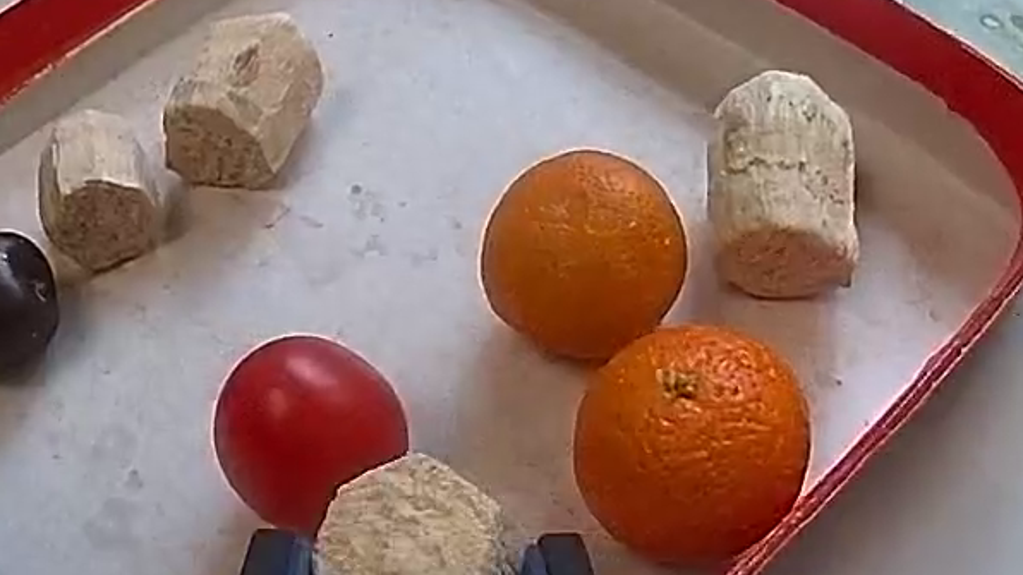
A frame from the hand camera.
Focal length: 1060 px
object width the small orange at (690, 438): 0.03 m
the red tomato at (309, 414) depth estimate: 0.15 m
